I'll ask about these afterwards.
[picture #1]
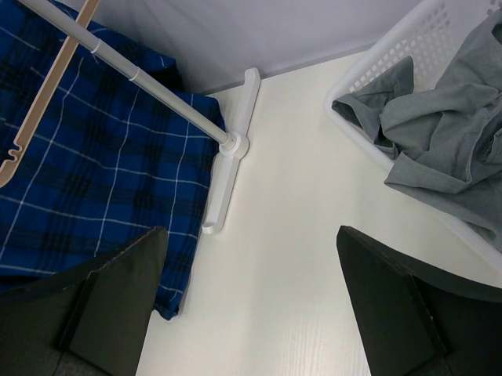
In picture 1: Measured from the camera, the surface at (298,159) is 21.6 inches away.
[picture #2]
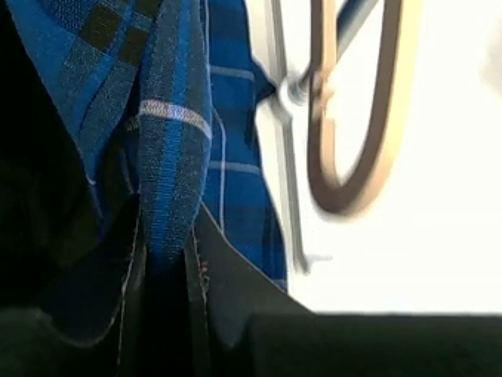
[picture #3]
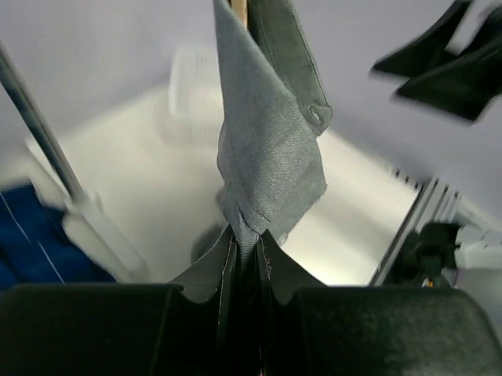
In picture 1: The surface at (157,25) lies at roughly 24.0 inches from the camera.
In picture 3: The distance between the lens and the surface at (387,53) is 28.4 inches.
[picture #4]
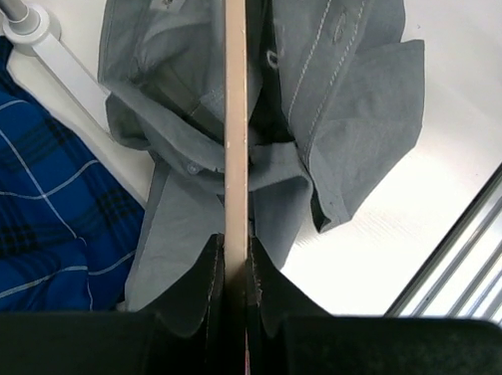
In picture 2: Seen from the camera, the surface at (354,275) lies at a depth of 22.8 inches.
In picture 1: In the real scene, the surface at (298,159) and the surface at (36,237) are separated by 18.1 inches, point to point.
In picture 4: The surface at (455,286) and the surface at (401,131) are 7.2 inches apart.
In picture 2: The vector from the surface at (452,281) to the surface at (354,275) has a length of 3.9 inches.
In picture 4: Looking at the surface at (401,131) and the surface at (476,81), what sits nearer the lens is the surface at (401,131).
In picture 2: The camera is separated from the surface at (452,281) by 23.7 inches.
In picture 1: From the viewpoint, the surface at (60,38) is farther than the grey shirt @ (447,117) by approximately 6.0 inches.
